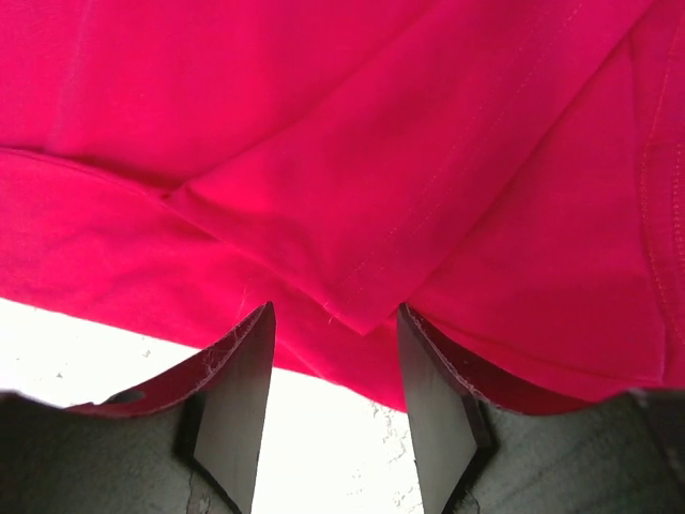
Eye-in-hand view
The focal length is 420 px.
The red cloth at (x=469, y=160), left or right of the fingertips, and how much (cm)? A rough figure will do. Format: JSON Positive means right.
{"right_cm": 5}
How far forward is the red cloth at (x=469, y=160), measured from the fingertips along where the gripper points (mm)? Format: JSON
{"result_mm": 45}
